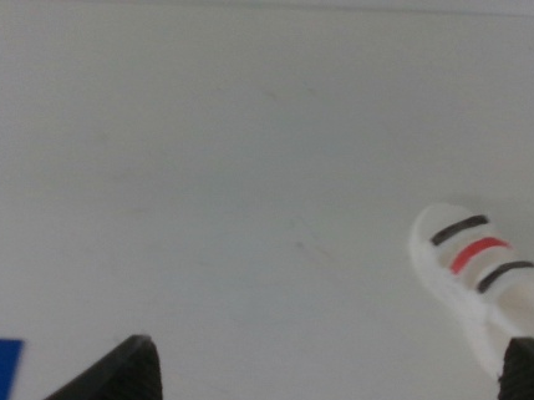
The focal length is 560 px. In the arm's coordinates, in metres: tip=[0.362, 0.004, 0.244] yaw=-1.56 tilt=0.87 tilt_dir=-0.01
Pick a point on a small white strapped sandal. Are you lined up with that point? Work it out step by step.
Small white strapped sandal: at (486, 277)
Going straight down, the gripper lands: below the image
Gap right in the image ≈ 0.106 m
Gap up in the image ≈ 0.110 m
Image right, in the arm's axes = (cos(yaw), sin(yaw)) = (cos(-1.56), sin(-1.56)) = (0.011, -1.000)
Image up, in the arm's axes = (-sin(yaw), cos(yaw)) = (1.000, 0.011)
Move = gap right * image right + gap up * image up = 0.106 * (0.011, -1.000) + 0.110 * (1.000, 0.011) = (0.111, -0.105) m
Goal = tip + move = (0.362, 0.004) + (0.111, -0.105) = (0.473, -0.101) m
Distance to move = sqrt(0.111^2 + (-0.105)^2) = 0.153 m
Lined up (within 0.02 m)? 0.153 >= 0.02, so no
